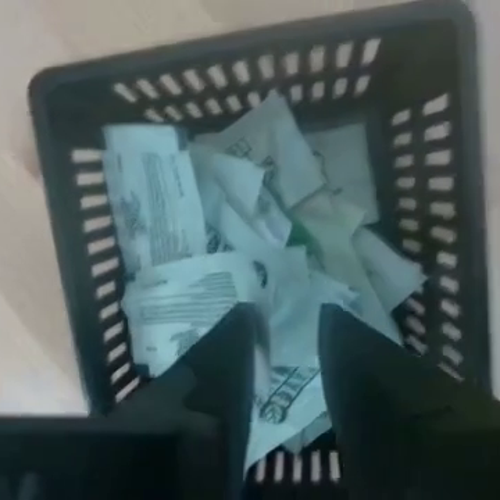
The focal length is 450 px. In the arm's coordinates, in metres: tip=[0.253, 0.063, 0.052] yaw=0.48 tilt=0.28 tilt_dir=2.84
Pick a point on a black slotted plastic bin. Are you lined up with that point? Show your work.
Black slotted plastic bin: at (377, 67)
Where the gripper would land: (293, 300)
Gap right in the picture ≈ 0.022 m
Gap up in the picture ≈ 0.066 m
Picture right, in the arm's axes = (cos(yaw), sin(yaw)) = (cos(0.48), sin(0.48)) = (0.887, 0.462)
Picture up, in the arm's axes = (-sin(yaw), cos(yaw)) = (-0.462, 0.887)
Move = gap right · picture right + gap up · picture up = 0.022 · (0.887, 0.462) + 0.066 · (-0.462, 0.887) = (-0.011, 0.069) m
Goal = tip + move = (0.253, 0.063) + (-0.011, 0.069) = (0.242, 0.132) m
Length of the move = √((-0.011)² + 0.069²) = 0.070 m
Lined up (within 0.02 m)? 0.070 ≥ 0.02, so no
